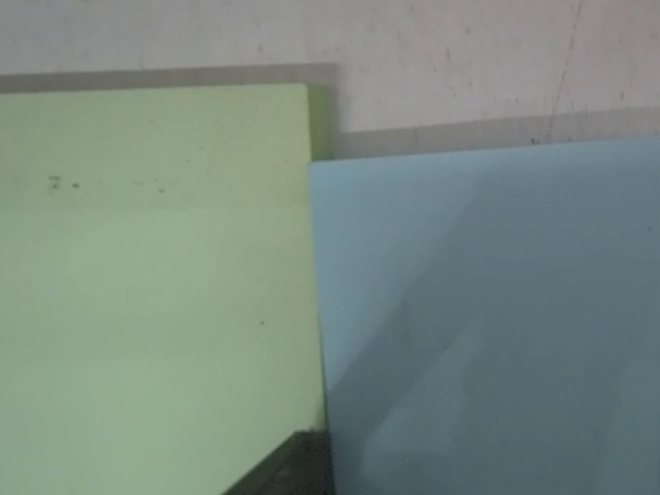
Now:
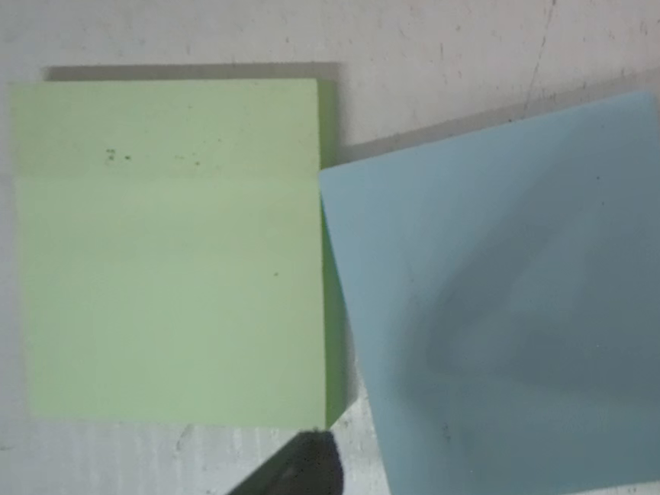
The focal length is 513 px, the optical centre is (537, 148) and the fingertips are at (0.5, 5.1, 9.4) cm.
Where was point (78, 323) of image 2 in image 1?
[18, 390]
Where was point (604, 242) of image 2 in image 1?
[653, 286]
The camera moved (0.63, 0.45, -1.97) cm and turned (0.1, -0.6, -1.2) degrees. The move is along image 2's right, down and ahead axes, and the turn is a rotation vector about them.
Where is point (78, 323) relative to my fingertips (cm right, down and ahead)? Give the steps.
Match in image 1: (18, 390)
Lens distortion: small
Without the rotation = (18, 390) rotated by (-0.1, 0.6, 1.2) degrees = (23, 378)
Disparity in x = 23 - 78 = -55 px
Pixels from centre = 23 - 537 = -514 px
Depth = (focal length * move right - pixels from centre * move ahead) / disparity = (513 * 0.63 - (-514) * (-1.97)) / (-55) = (323.19 - 1012.58) / (-55) = -689.39 / (-55) = 12.5 cm
Right of the camera ~ -11.3 cm
Down from the camera ~ 4.0 cm
From the fingertips = (right, down, depth) - fingertips = (-11.3, 4.0, 12.5) - (0.5, 5.1, 9.4) = (-11.8, -1.1, 3.1) cm
Between the fingers? no
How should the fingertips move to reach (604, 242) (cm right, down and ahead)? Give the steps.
Match in image 1: (653, 286)
Lens distortion: small
Without the rotation = (653, 286) rotated by (-0.1, 0.6, 1.2) degrees = (656, 290)
Disparity in x = 656 - 604 = 52 px
Pixels from centre = 656 - 537 = 119 px
Depth = (focal length * move right - pixels from centre * move ahead) / disparity = (513 * 0.63 - 119 * (-1.97)) / 52 = (323.19 - (-234.43)) / 52 = 557.62 / 52 = 10.7 cm
Right of the camera ~ 1.4 cm
Down from the camera ~ 1.8 cm
From the fingertips = (right, down, depth) - fingertips = (1.4, 1.8, 10.7) - (0.5, 5.1, 9.4) = (0.9, -3.3, 1.3) cm
Between the fingers? no
